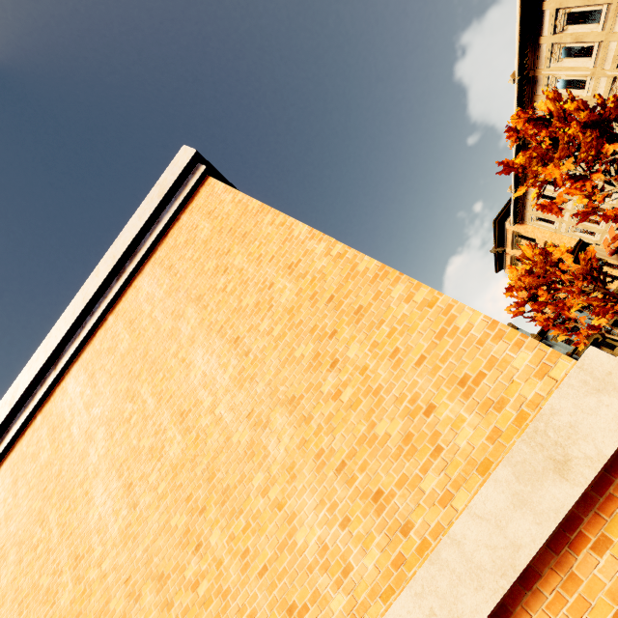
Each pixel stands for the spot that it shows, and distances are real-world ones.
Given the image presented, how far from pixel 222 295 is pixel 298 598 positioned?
3.31m

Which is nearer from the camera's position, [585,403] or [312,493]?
[585,403]

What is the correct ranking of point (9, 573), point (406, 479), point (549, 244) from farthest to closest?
point (549, 244) > point (9, 573) > point (406, 479)

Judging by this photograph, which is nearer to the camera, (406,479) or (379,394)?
(406,479)

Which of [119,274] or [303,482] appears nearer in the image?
[303,482]

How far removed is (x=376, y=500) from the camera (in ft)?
8.10

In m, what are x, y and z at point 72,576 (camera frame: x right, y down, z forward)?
(-2.96, 3.36, 3.88)

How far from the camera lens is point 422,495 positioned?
7.63ft

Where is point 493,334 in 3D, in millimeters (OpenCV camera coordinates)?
(1472, 204, 2459)

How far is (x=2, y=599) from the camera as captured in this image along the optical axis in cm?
443

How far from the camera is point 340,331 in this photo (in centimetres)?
317

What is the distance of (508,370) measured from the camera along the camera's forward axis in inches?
91.6

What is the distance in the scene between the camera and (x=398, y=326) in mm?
2879

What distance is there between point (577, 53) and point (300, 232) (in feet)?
71.8

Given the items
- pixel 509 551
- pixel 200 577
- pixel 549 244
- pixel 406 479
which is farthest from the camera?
pixel 549 244

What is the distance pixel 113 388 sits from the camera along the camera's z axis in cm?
488

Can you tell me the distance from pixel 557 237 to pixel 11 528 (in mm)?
36895

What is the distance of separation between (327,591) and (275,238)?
12.0 feet

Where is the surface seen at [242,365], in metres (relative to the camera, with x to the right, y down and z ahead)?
(-0.79, 0.67, 3.68)

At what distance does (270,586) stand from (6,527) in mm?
5314

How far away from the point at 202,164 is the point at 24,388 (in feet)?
18.0

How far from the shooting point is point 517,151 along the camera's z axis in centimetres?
2241

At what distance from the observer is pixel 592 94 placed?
16.8 m
